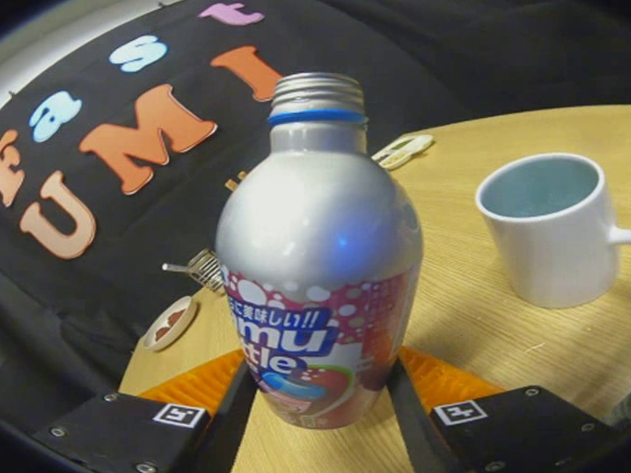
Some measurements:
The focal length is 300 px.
larger camera distance the white cup at (x=555, y=229) or the silver bottle at (x=318, y=251) = The white cup
distance from camera to the light wooden table at (x=495, y=335) = 5.7 inches
the spot at (x=125, y=125) observed depth = 22.5 inches
the spot at (x=482, y=373) camera depth = 5.2 inches
